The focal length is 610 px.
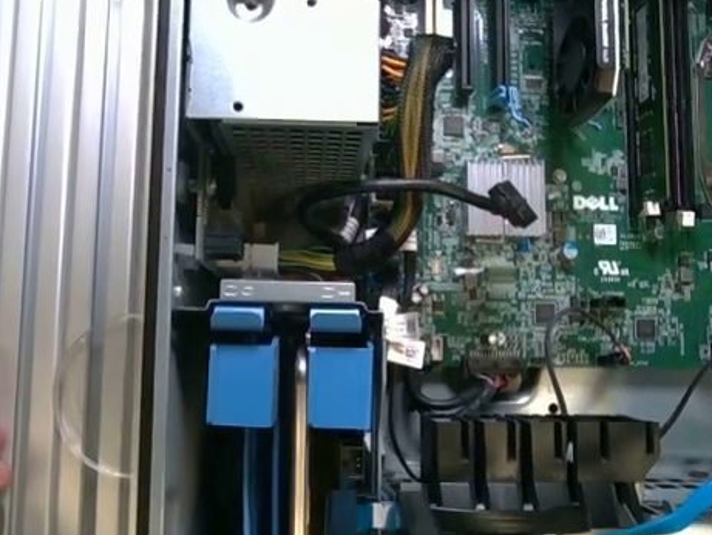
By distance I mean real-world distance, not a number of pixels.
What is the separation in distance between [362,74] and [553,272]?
19.9 cm

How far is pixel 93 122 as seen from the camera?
1.206 ft

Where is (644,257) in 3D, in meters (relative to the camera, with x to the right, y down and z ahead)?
(0.168, -0.006, 0.359)

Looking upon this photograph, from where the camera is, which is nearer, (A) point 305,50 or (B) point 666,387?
(A) point 305,50

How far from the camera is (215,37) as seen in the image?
0.199 meters

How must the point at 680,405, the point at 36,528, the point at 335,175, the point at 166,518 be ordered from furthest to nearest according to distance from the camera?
the point at 36,528 > the point at 680,405 > the point at 335,175 > the point at 166,518

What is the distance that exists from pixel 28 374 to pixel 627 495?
32.4 centimetres

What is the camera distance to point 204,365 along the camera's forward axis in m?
0.218

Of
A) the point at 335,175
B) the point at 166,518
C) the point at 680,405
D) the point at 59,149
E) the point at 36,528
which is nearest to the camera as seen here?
the point at 166,518

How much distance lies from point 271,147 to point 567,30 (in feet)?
0.647

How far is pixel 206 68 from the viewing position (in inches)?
7.79

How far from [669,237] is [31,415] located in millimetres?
388

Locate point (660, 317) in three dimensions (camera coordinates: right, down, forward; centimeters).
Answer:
(17.6, 2.9, 35.6)

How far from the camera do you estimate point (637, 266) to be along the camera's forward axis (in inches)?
14.08

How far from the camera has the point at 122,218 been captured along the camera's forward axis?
36.3cm

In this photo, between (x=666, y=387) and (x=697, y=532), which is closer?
(x=697, y=532)

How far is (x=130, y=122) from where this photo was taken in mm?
370

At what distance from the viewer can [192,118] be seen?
196 mm

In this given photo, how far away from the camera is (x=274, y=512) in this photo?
0.217 m

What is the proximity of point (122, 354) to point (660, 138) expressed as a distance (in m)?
0.328

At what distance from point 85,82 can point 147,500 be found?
286 mm

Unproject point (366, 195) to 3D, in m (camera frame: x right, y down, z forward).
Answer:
(0.006, -0.041, 0.351)
